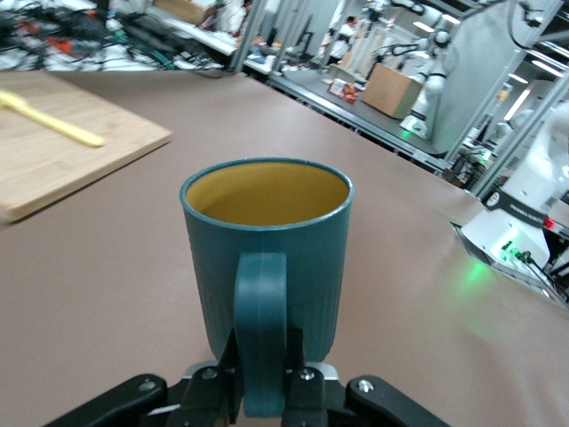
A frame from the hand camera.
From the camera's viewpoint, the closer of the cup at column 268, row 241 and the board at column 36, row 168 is the cup.
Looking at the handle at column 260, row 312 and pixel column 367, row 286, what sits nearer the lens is the handle at column 260, row 312.
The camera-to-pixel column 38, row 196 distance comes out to 32.7cm.
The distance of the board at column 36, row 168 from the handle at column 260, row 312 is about 36.9cm.
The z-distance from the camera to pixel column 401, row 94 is 269.4cm.
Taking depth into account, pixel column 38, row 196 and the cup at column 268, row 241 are 31.4cm apart.
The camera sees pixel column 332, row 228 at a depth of 12.8cm.
